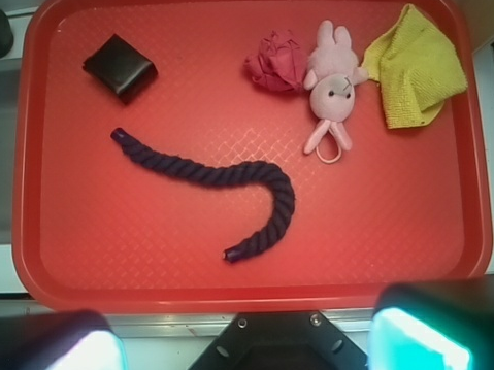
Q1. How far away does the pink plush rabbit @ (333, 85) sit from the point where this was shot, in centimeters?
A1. 27.3 cm, roughly.

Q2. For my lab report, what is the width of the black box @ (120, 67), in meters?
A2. About 0.049 m across.

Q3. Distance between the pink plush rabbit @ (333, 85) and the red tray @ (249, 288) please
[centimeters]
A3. Close to 18.1 cm.

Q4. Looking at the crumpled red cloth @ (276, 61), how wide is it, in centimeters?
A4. Something like 5.1 cm.

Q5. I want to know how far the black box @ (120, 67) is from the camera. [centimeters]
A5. 28.3 cm, roughly.

